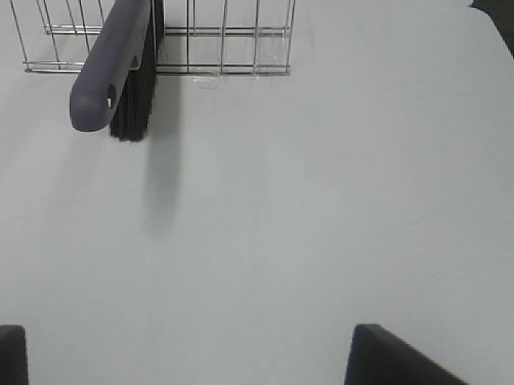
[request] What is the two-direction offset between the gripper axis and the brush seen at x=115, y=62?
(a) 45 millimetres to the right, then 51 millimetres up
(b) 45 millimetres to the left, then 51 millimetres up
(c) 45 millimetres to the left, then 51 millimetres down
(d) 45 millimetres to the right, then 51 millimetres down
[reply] b
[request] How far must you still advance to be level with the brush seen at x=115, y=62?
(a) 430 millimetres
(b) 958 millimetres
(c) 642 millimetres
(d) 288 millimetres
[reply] d
